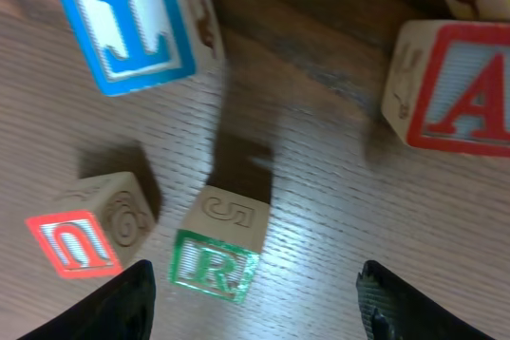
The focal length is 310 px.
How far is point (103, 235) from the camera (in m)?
0.11
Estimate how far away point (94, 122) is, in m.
0.12
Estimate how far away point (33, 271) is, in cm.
17.3
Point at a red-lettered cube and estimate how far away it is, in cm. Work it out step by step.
Location: (470, 88)
Endpoints: (465, 152), (473, 23)
Apparent span = √((473 − 465)² + (152 − 23)²) = 129 px
Actual span ≈ 3.0 cm
Distance = focal length × actual span / apparent span = 310 × 3.0 / 129 = 7.2 cm
